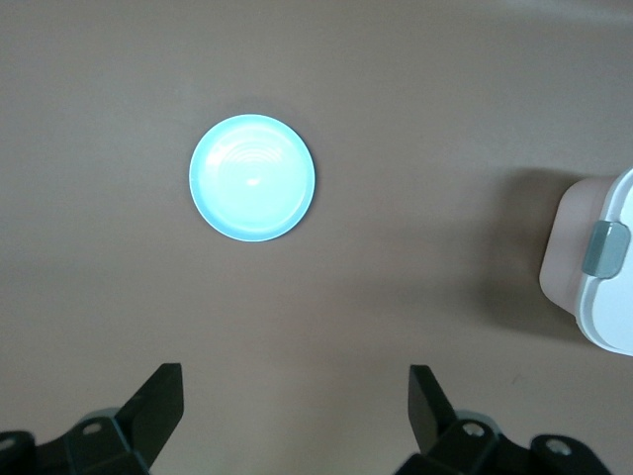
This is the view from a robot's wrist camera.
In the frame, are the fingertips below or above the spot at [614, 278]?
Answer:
Below
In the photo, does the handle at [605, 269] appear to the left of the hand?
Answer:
No
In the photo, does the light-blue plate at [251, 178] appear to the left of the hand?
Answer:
Yes
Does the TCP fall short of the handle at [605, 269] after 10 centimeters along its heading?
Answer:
Yes
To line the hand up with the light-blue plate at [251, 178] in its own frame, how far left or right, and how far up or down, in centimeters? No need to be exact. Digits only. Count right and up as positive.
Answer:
-9, 12
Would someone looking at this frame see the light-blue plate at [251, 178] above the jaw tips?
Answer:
Yes
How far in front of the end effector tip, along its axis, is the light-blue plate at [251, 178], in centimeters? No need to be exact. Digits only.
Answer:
42
